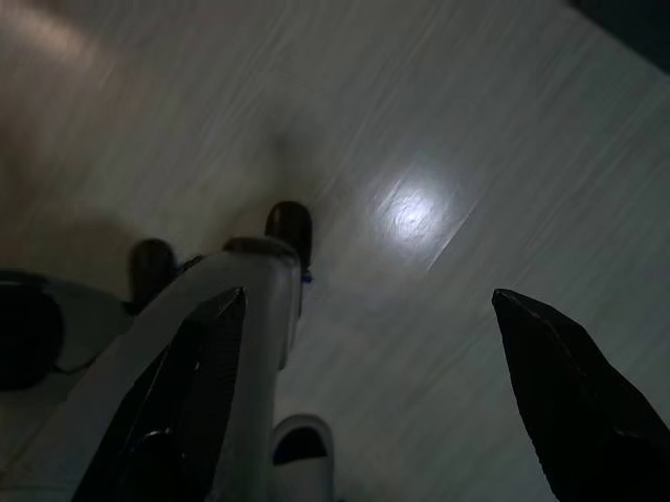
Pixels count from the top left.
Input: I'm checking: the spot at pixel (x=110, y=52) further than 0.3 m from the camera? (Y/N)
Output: Y
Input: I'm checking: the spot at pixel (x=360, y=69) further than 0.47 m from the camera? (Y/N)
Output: Y
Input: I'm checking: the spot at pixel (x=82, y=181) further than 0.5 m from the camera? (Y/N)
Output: Y
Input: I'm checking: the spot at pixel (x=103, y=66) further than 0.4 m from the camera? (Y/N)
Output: Y
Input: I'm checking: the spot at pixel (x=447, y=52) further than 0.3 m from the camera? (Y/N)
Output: Y
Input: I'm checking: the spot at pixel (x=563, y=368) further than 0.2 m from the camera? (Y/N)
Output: N
